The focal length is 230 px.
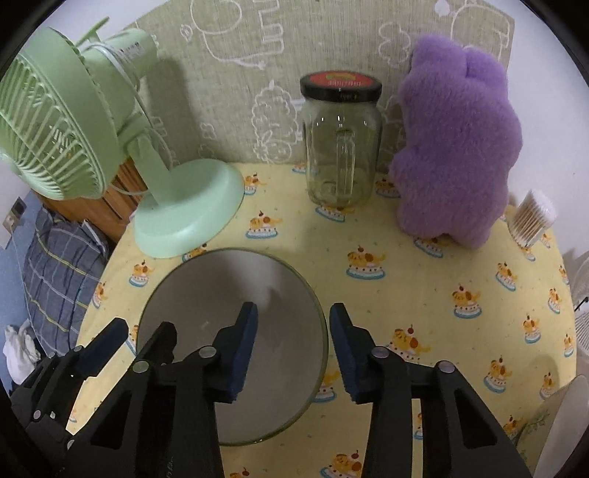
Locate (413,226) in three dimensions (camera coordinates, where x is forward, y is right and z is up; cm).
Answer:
(20.8, 12.3, 2.6)

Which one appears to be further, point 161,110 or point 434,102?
point 161,110

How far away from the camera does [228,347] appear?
0.267 ft

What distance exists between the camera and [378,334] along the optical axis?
0.566 feet

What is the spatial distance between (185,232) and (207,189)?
0.063 metres

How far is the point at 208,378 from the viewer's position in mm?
66

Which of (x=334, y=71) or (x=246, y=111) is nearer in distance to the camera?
(x=334, y=71)

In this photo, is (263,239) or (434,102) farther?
(263,239)

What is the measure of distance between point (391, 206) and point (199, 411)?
10.24 inches

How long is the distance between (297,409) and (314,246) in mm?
157

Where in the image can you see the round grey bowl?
[281,343]

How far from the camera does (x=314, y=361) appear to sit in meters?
0.109

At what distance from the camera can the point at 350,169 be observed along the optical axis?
0.627ft

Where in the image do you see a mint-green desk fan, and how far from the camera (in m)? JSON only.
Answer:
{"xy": [110, 147], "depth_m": 0.113}

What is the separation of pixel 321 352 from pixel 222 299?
0.083m

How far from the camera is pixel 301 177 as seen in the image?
284mm

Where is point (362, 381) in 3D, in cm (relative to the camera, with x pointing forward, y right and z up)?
(6.6, 2.4, -4.4)

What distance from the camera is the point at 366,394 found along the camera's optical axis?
2.43 inches

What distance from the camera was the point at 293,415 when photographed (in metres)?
0.093
